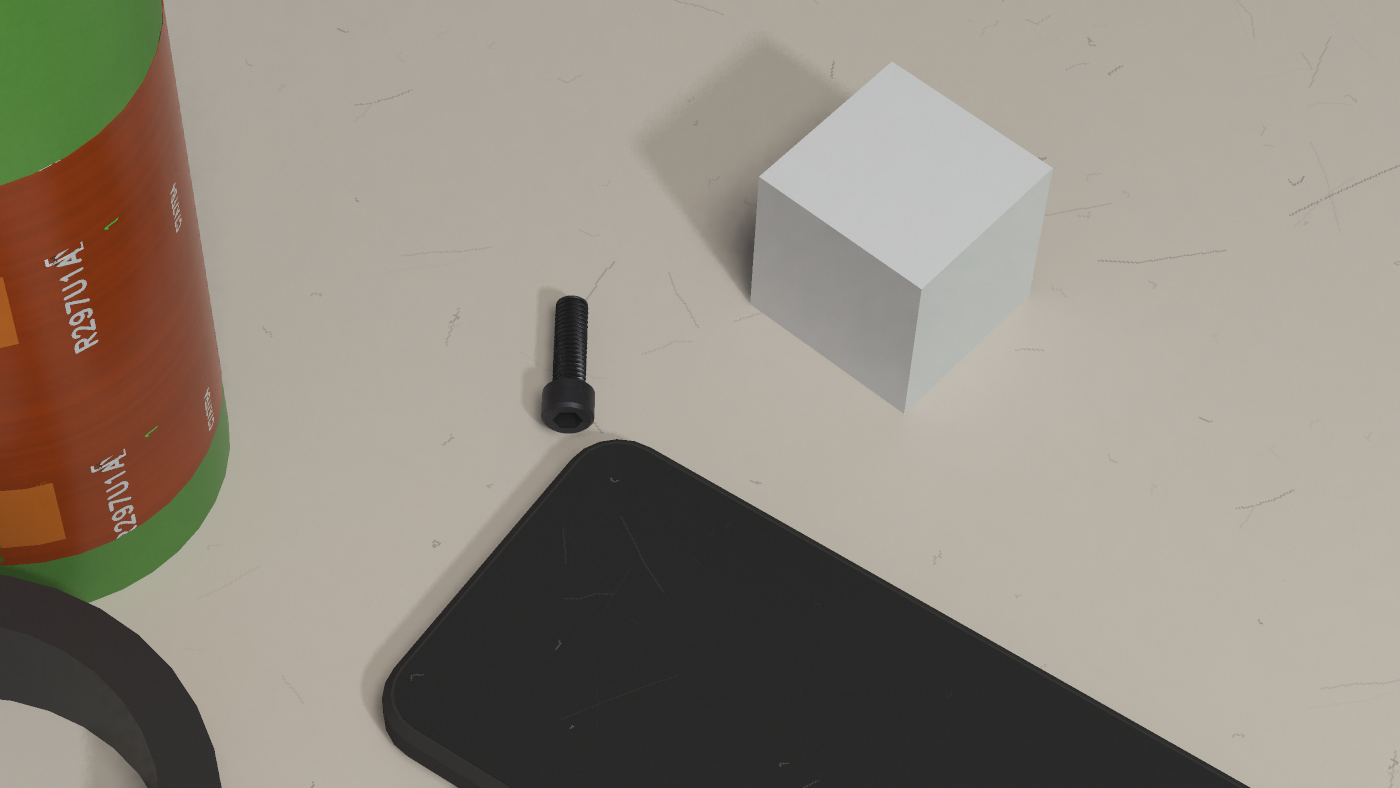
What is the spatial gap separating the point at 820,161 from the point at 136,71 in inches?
5.45

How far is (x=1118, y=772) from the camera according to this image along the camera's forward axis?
0.513 meters

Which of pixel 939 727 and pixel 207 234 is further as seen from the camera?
pixel 207 234

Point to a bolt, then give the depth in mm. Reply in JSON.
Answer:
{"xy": [569, 371], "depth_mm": 557}

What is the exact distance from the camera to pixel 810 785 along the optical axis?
51.0 cm

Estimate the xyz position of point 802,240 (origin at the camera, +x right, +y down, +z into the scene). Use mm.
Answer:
(18, -27, 550)

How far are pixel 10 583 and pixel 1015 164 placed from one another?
18.4 cm

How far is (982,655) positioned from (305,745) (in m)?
0.112

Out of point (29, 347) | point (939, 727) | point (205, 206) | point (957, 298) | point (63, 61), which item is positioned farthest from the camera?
point (205, 206)

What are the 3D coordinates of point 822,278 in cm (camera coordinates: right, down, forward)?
(2.1, -2.0, 55.4)

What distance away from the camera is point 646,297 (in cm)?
57.7

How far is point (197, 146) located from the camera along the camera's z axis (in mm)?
594

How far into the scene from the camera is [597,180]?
1.944 feet

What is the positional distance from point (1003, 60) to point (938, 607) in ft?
0.412

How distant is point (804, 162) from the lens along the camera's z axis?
54.9cm

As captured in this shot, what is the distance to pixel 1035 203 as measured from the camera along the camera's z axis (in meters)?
0.554

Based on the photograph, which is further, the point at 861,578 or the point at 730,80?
the point at 730,80

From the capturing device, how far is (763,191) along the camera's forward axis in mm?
549
